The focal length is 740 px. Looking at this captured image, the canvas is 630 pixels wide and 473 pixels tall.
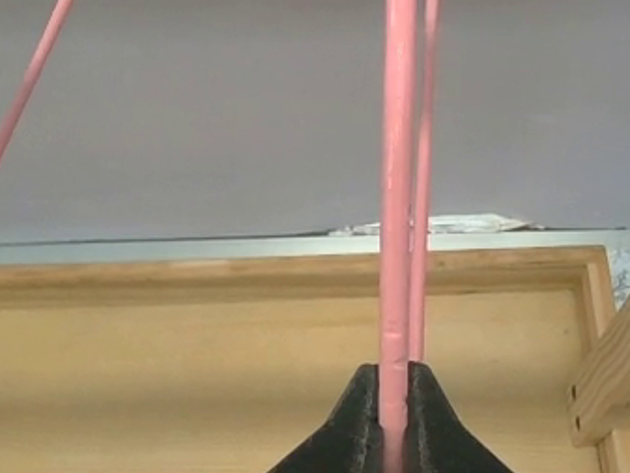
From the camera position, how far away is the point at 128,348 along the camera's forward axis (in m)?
0.585

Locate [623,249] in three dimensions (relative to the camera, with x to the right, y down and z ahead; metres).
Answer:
(0.260, 0.010, 0.594)

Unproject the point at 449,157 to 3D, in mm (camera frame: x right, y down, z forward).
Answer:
(102, -59, 551)

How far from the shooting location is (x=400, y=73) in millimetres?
107

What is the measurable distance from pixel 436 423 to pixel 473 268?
0.457 metres

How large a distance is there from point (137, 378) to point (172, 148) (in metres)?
0.176

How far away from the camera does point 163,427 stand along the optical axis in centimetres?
55.1

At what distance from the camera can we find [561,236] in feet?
1.993

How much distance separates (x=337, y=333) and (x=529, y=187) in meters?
0.193

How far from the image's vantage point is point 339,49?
464 mm

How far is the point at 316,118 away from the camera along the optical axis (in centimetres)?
51.9

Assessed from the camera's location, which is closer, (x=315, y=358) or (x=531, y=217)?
(x=315, y=358)

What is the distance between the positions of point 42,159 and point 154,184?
80 mm

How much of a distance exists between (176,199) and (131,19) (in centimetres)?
18.3

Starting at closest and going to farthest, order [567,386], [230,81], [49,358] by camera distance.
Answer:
[230,81] < [567,386] < [49,358]

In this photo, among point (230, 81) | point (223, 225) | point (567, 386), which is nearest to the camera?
point (230, 81)

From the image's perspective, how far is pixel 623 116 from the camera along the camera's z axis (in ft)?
1.643

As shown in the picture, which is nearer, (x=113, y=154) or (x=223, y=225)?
(x=113, y=154)

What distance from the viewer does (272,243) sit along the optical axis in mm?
627

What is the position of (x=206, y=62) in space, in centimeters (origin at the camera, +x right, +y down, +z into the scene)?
(-6.6, -10.8, 47.8)

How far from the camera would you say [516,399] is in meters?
0.529

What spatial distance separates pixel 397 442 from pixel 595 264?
0.472 meters

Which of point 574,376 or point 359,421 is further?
point 574,376
